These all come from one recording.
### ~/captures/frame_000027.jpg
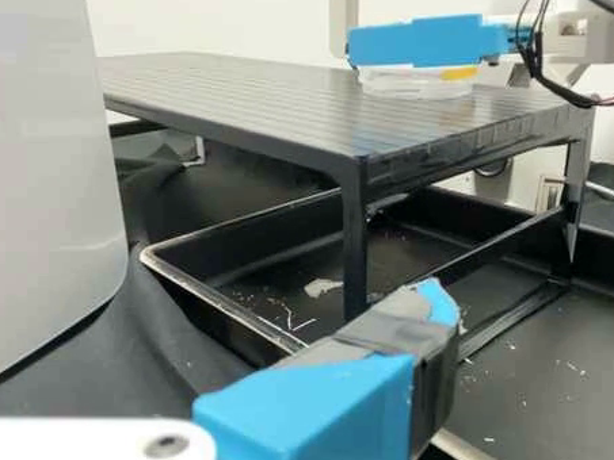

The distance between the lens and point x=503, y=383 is 36.0 cm.
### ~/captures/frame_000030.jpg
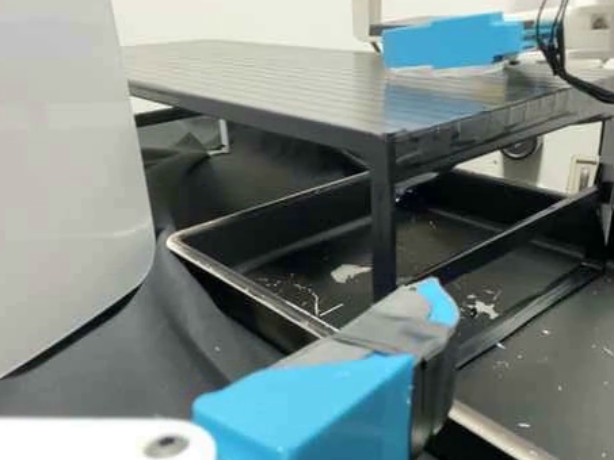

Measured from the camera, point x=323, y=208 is 54.1 cm away.
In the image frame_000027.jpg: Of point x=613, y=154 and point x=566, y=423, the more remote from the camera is point x=613, y=154.
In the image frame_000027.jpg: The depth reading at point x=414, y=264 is 52.6 cm.
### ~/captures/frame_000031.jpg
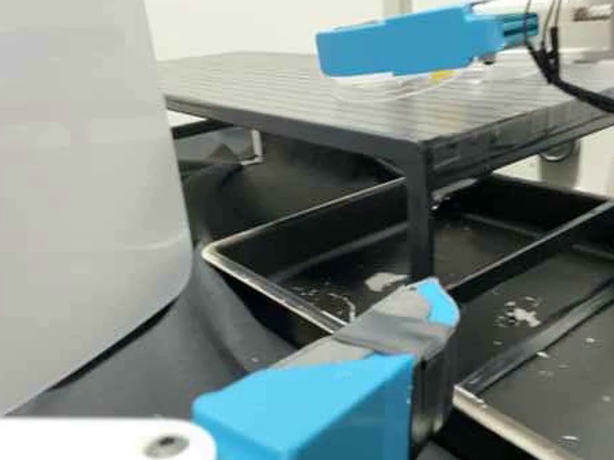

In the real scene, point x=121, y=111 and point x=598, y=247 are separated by 37.5 cm, point to point.
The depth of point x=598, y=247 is 48.1 cm.
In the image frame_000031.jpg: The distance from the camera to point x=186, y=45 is 119.0 cm.
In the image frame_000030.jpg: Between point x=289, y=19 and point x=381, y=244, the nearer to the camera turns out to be point x=381, y=244.
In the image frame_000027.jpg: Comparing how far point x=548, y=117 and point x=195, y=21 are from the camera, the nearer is point x=548, y=117.
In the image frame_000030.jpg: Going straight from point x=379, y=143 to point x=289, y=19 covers 95.9 cm.
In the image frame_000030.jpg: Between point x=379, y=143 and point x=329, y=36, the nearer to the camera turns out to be point x=379, y=143.
